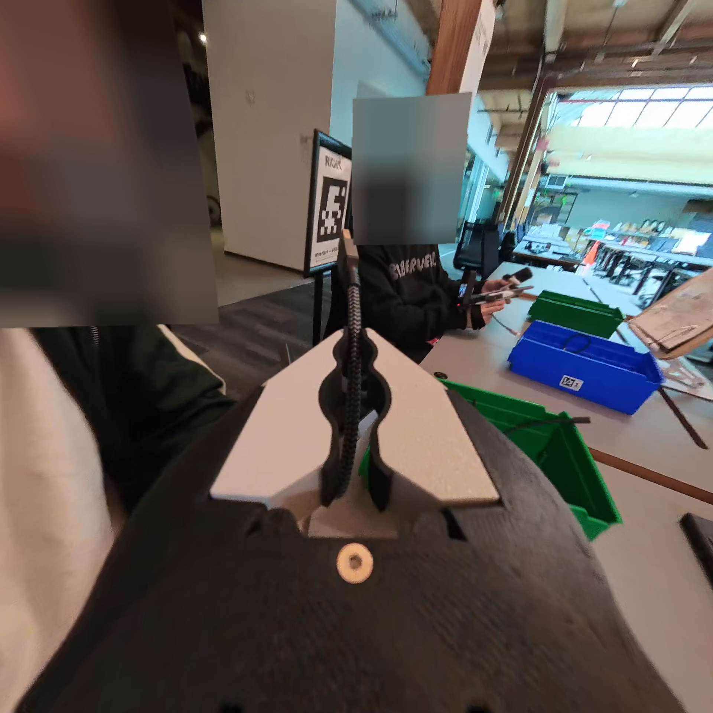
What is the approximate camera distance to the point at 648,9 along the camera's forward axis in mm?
3523

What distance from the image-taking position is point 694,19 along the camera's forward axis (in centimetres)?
361.5

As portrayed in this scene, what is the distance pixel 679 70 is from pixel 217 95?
19.901 ft

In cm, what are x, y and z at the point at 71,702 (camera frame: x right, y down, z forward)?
(-3.6, 4.4, 3.8)

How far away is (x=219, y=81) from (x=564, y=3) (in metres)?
4.12

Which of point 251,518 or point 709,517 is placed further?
point 709,517

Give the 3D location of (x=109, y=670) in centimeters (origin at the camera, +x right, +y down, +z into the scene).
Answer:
(-3.2, 4.1, 3.9)

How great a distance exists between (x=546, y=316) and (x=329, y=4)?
4.07m

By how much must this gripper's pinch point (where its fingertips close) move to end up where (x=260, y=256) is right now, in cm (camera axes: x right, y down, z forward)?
(-148.7, -153.0, 446.2)

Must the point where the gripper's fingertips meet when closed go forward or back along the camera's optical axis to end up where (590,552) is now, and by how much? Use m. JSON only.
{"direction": "back", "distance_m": 0.098}

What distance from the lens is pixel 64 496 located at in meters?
0.29

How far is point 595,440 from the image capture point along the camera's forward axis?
58.8 centimetres

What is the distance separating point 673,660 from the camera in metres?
0.30

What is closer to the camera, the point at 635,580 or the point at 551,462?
the point at 635,580

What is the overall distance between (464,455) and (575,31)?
664.1cm

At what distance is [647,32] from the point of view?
389.5cm

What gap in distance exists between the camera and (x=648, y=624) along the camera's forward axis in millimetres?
327

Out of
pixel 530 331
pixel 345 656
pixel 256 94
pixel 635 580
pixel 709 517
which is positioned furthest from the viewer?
pixel 256 94

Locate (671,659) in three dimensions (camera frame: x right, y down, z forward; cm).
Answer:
(31.8, 30.6, 30.2)

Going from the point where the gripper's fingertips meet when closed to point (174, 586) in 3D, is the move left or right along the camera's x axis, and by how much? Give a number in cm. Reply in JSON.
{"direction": "left", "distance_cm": 2.9}

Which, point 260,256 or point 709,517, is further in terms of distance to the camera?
point 260,256

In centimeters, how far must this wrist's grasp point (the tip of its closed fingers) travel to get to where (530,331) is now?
93.6

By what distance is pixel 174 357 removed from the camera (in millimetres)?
402

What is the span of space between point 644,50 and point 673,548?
6.52 m

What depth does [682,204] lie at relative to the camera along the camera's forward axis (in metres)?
4.78

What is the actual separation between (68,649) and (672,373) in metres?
1.32

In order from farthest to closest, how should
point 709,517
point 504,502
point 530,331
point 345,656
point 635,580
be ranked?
point 530,331, point 709,517, point 635,580, point 504,502, point 345,656
